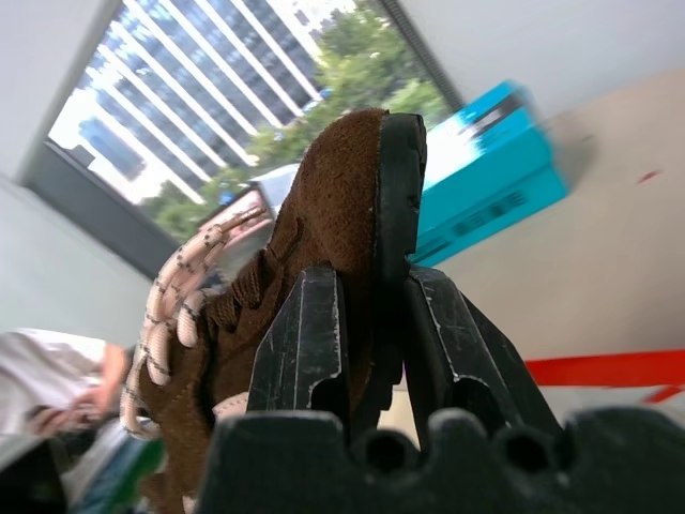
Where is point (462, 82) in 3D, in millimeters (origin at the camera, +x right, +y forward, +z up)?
(221, 748, 306)

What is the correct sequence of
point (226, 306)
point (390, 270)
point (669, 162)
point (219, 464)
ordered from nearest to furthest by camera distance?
point (219, 464), point (390, 270), point (226, 306), point (669, 162)

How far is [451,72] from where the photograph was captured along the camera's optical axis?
0.75m

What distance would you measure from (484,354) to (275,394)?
0.03 metres

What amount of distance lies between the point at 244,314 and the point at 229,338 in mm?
10

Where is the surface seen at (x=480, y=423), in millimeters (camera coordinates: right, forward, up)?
(20, 61, -24)

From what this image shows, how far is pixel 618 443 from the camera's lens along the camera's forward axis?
5.4 centimetres

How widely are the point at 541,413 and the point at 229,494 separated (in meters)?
0.05

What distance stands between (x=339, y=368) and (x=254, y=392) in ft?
0.04

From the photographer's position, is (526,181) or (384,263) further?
(526,181)

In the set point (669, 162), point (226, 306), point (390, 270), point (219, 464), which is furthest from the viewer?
point (669, 162)

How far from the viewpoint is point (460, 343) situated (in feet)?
0.23

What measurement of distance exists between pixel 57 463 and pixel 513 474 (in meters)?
0.16

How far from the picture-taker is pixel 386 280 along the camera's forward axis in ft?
0.29

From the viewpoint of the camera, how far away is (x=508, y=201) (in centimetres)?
43.5

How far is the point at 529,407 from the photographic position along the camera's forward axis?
63mm

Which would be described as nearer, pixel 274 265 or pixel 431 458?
pixel 431 458

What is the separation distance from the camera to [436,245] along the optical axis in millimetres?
477

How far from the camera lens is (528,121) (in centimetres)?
39.0

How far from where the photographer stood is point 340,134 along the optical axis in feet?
0.32

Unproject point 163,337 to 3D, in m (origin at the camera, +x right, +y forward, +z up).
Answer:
(-0.059, 0.143, -0.028)
